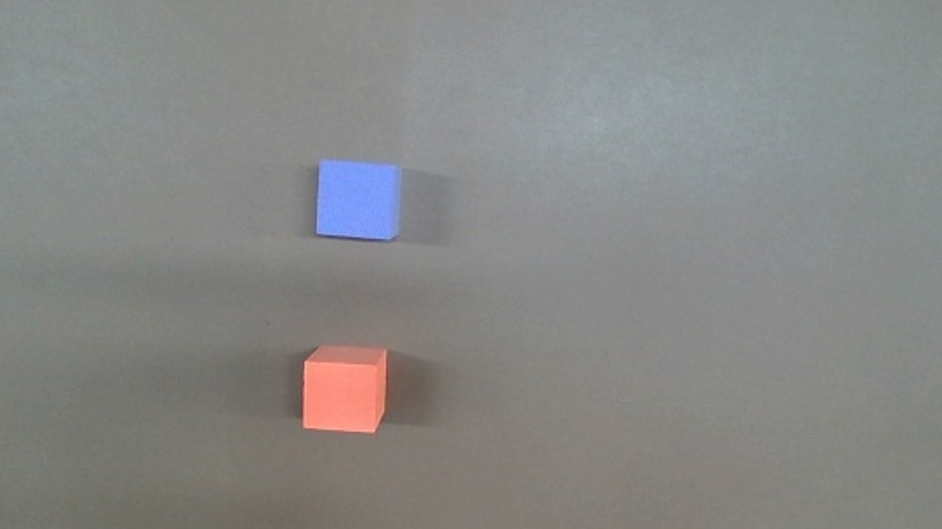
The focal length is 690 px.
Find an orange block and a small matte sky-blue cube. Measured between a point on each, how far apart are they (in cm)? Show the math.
Orange block: pixel (346, 377), depth ≈ 58.0 cm
Small matte sky-blue cube: pixel (356, 191), depth ≈ 55.0 cm
Offset in the image plane ≈ 15.3 cm
Depth offset = 58.0 - 55.0 = 3.0 cm
Distance = √(offset in the image plane² + depth offset²) = √(15.3² + 3.0²) = 15.6 cm
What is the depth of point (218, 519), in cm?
67.4
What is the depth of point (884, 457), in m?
0.637
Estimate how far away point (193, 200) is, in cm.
61.6
